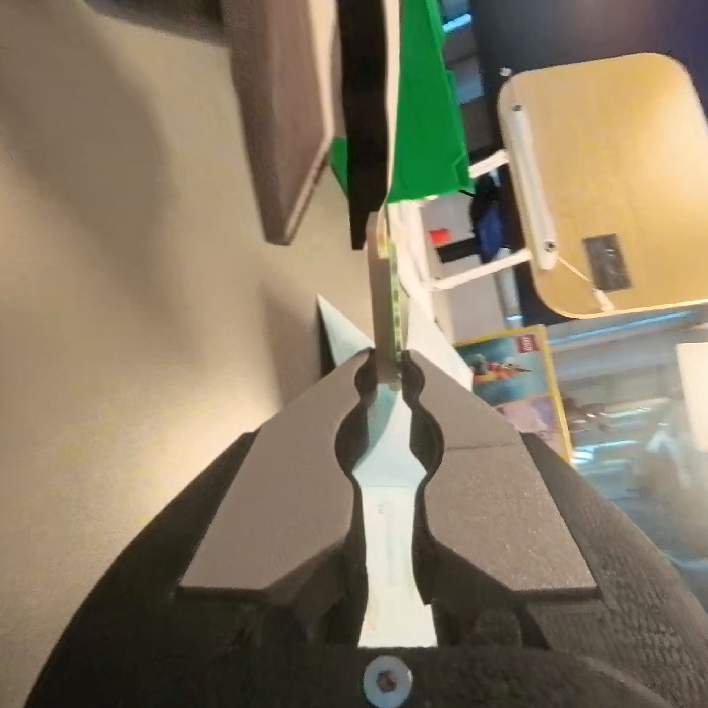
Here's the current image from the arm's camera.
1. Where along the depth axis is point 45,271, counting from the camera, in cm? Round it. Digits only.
12
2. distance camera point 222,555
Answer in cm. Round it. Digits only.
7
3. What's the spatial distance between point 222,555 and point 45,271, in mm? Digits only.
99
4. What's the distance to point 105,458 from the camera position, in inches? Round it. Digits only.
5
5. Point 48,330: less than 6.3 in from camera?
Yes.
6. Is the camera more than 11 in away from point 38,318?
No.
